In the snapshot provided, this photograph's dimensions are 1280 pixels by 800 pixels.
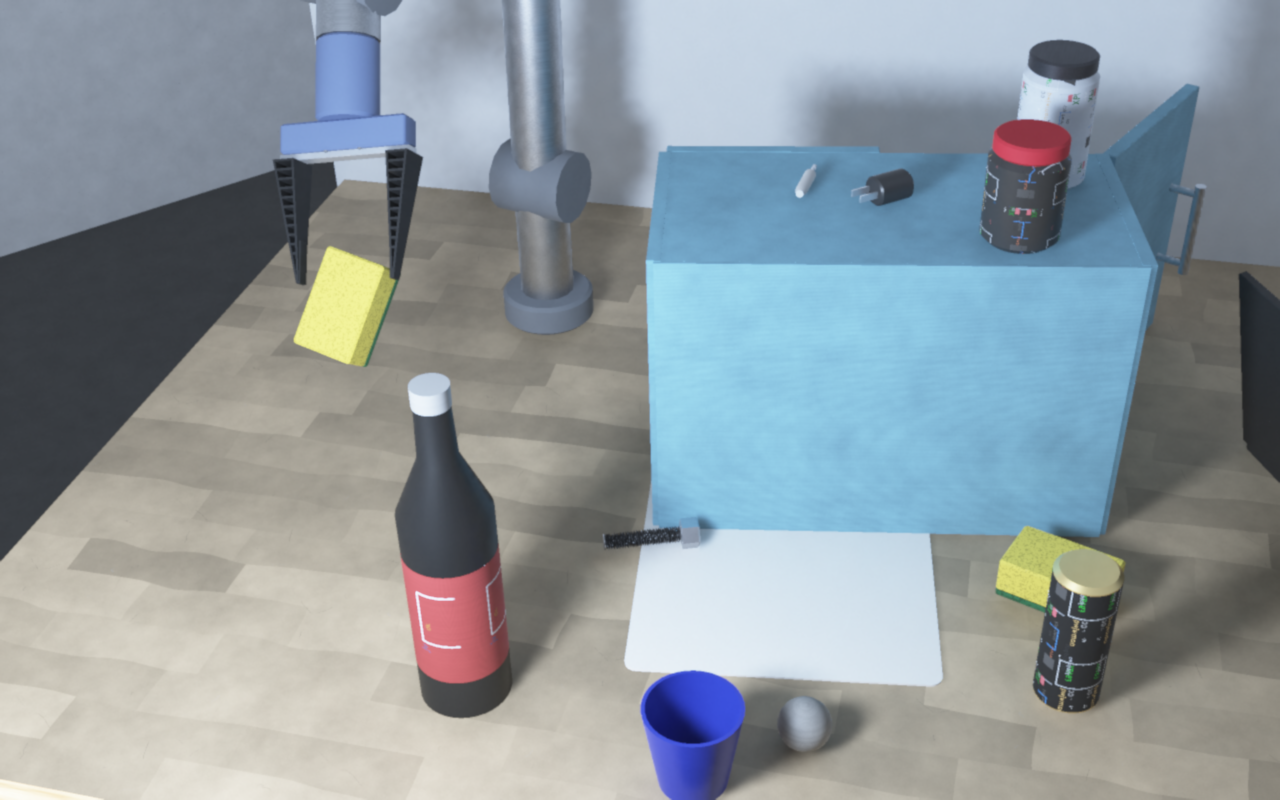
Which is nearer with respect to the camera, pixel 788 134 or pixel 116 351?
pixel 788 134

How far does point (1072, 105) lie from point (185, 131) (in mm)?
2478

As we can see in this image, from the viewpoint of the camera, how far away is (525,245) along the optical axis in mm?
1660

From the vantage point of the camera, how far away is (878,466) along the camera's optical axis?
4.438ft

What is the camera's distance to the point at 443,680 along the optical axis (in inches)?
47.17

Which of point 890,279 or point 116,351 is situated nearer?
point 890,279

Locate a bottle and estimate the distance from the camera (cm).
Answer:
[451, 566], 112.9 cm

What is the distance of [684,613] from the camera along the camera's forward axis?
1.313 m

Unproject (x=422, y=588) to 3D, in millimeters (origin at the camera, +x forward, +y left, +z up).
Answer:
(1146, 166, -143)

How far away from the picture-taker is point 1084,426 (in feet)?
4.313

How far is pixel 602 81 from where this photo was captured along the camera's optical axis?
1.859 meters

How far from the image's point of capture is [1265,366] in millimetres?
1383

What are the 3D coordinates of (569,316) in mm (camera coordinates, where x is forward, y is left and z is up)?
(1686, 79, 93)

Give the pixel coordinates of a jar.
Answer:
(1063, 94)

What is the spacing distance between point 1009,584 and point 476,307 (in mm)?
725

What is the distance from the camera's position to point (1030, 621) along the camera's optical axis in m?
1.297

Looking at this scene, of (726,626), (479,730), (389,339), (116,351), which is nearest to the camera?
(479,730)

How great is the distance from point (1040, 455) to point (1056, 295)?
165 mm

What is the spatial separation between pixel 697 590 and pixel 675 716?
0.626ft
